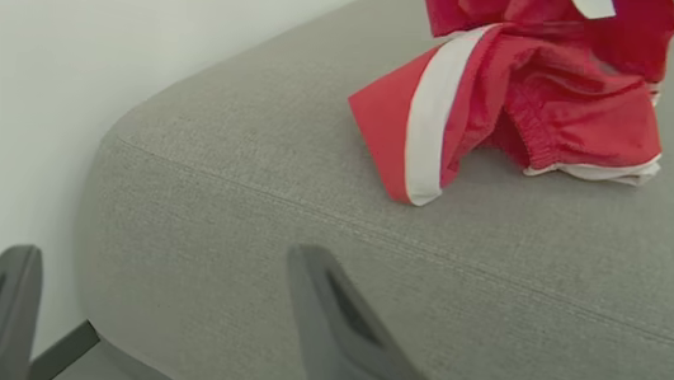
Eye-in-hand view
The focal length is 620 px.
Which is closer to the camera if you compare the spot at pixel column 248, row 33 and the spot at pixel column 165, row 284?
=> The spot at pixel column 165, row 284
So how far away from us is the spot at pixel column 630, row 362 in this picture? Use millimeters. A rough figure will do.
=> 411 mm
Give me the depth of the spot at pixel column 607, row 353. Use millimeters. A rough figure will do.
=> 414 mm
